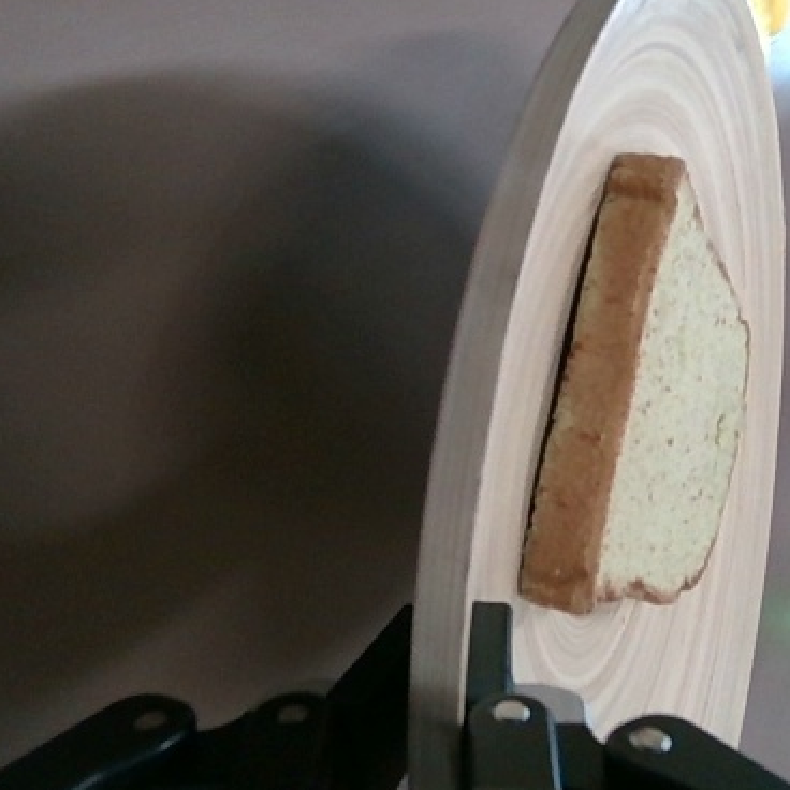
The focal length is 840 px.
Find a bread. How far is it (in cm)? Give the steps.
Position in the image: (640, 454)
Edges: (606, 600), (695, 201)
Size in the image = √((695 - 606)² + (600 - 201)²) = 409 px
True size ≈ 9.9 cm
Depth = focal length · true size / size in the image = 840 · 9.9 / 409 = 20.3 cm
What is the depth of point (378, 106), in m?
0.27
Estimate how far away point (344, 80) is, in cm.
26.1
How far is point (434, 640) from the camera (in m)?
0.13
